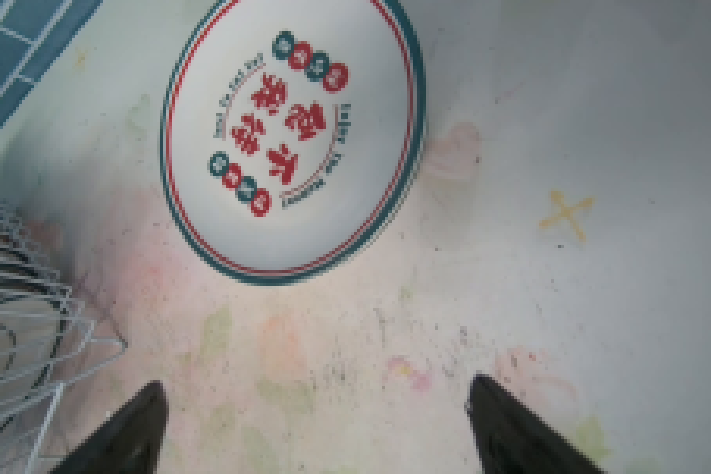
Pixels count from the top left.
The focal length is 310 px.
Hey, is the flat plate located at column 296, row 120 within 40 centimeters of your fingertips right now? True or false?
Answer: true
